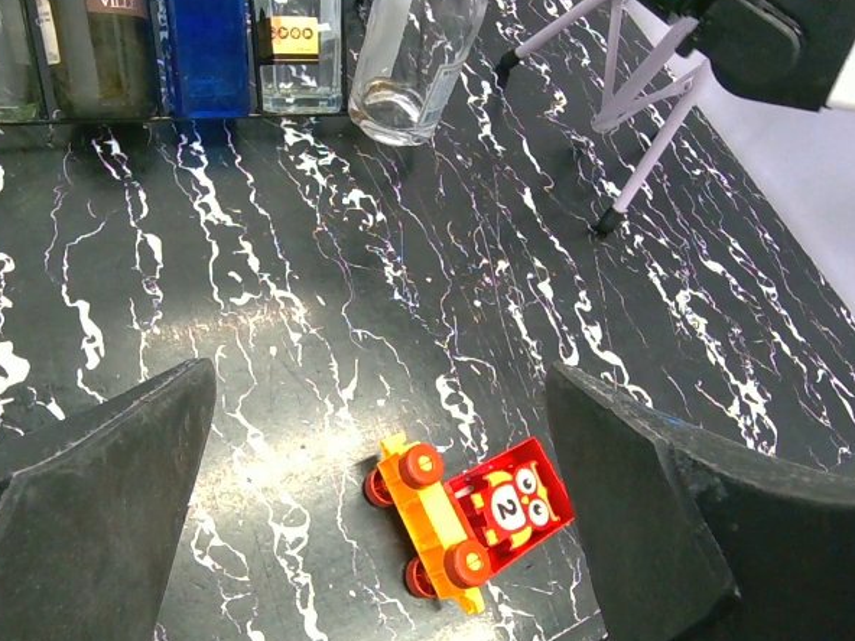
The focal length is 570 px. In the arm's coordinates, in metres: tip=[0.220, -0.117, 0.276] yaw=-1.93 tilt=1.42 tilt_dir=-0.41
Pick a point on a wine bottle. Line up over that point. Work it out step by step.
Wine bottle: at (100, 49)
Spot straight below the gripper: (248, 529)
Error right in the image ~ -0.156 m
Error up in the image ~ 0.306 m
Image right, in the arm's axes = (cos(yaw), sin(yaw)) = (cos(-1.93), sin(-1.93)) = (-0.352, -0.936)
Image up, in the arm's axes = (-sin(yaw), cos(yaw)) = (0.936, -0.352)
Move = error right * image right + error up * image up = -0.156 * (-0.352, -0.936) + 0.306 * (0.936, -0.352) = (0.341, 0.038) m
Target = tip + move = (0.220, -0.117) + (0.341, 0.038) = (0.561, -0.079) m
Length of the move = sqrt(0.341**2 + 0.038**2) = 0.343 m
Lined up already (within 0.02 m)? 0.343 >= 0.02, so no
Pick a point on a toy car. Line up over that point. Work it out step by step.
Toy car: at (472, 524)
Spot straight below the gripper: (248, 529)
Error right in the image ~ 0.150 m
Error up in the image ~ 0.009 m
Image right, in the arm's axes = (cos(yaw), sin(yaw)) = (cos(-1.93), sin(-1.93)) = (-0.352, -0.936)
Image up, in the arm's axes = (-sin(yaw), cos(yaw)) = (0.936, -0.352)
Move = error right * image right + error up * image up = 0.150 * (-0.352, -0.936) + 0.009 * (0.936, -0.352) = (-0.044, -0.144) m
Target = tip + move = (0.220, -0.117) + (-0.044, -0.144) = (0.176, -0.261) m
Length of the move = sqrt((-0.044)**2 + (-0.144)**2) = 0.151 m
Lined up already (within 0.02 m)? 0.151 >= 0.02, so no
